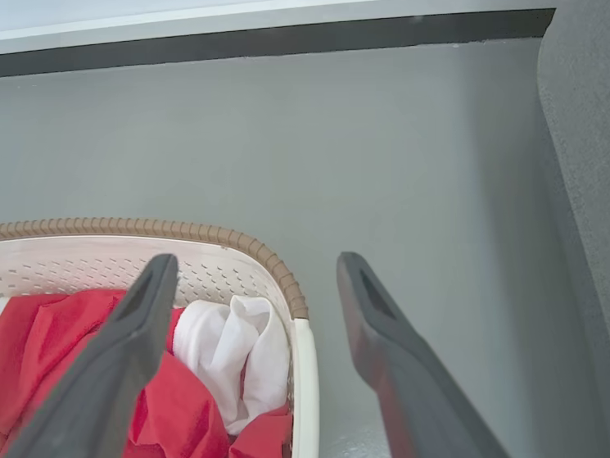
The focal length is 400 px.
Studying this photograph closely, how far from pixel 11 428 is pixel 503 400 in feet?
1.30

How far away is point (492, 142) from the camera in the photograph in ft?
1.35

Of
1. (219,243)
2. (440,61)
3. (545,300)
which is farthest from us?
(440,61)

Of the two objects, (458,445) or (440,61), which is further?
(440,61)

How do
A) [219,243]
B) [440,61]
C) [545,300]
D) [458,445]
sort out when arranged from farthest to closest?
[440,61] → [545,300] → [219,243] → [458,445]

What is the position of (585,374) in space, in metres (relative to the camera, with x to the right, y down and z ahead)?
(0.222, 0.116, 0.320)

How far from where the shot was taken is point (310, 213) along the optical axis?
39.7 cm

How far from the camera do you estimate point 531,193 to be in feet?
1.26

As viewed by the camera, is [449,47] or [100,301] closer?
[100,301]

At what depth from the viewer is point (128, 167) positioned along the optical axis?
0.44 m

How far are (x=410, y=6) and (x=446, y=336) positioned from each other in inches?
13.15

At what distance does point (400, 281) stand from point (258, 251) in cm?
17.1

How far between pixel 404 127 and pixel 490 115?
0.275 feet

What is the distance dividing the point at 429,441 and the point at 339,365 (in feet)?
0.94

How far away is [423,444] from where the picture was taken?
0.201 feet

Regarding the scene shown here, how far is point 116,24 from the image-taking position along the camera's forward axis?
0.45 m

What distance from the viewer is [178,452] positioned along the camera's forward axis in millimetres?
248

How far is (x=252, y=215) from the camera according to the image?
401 millimetres

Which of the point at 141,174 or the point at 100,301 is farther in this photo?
the point at 141,174

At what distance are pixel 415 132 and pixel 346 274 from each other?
35.8 cm

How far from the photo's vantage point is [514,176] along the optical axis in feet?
1.29

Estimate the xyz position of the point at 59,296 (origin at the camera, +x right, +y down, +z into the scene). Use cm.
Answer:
(-21.6, 5.9, 32.9)

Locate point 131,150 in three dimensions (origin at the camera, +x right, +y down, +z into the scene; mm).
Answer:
(-199, -91, 447)
